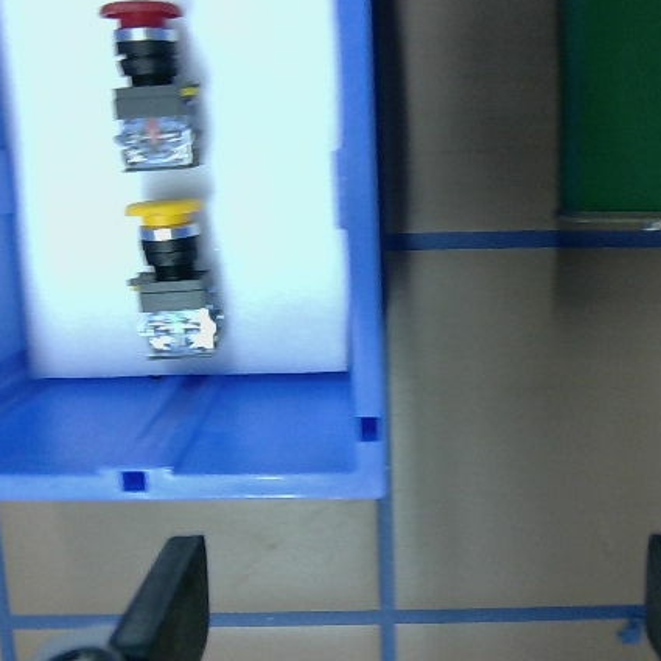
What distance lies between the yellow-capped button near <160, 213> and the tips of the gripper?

~0.244 m

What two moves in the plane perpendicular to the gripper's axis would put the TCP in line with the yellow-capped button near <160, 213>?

0.120 m to the left, 0.073 m up

